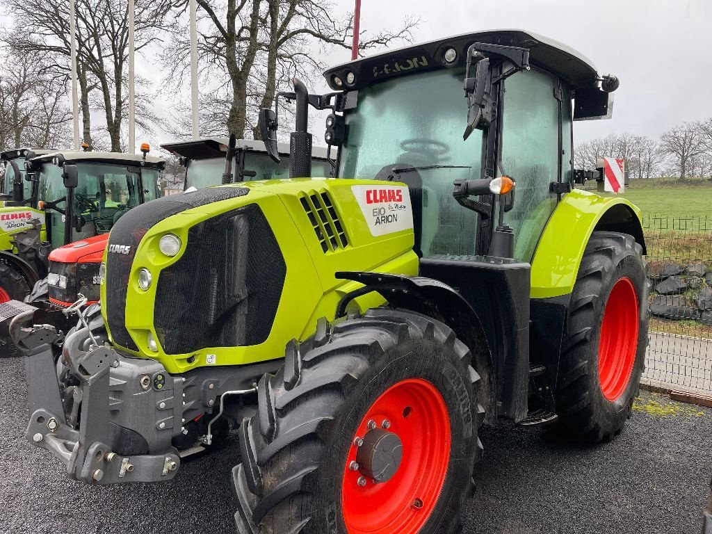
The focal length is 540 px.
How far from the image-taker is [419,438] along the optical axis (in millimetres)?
2475

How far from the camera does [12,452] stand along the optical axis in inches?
143

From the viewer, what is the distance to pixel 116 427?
6.79ft

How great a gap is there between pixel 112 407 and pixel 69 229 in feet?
19.3

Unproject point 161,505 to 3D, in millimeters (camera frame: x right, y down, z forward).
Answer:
(-1054, 1291, 2904)

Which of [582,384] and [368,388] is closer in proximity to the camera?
[368,388]

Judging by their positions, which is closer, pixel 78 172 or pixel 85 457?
pixel 85 457

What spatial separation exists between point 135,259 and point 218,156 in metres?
6.64

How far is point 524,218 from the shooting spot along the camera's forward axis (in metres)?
3.28

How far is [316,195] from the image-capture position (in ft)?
8.30

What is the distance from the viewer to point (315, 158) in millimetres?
8531

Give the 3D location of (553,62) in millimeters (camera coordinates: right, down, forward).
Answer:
(1217, -1255, 3295)

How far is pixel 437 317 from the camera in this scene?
2688 millimetres

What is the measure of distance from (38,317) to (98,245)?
339cm

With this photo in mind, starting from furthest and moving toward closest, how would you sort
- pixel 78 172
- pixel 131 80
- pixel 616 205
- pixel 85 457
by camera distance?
pixel 131 80, pixel 78 172, pixel 616 205, pixel 85 457

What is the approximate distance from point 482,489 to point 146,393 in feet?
6.50

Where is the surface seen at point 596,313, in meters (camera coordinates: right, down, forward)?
(1.46, 0.28, 3.24)

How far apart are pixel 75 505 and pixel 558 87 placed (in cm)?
385

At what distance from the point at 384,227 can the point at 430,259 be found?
0.99 ft

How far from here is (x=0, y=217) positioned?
733 cm

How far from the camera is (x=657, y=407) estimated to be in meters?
4.48

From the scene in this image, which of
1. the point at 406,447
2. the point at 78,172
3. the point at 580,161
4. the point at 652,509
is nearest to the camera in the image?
the point at 406,447

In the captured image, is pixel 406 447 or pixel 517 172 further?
pixel 517 172
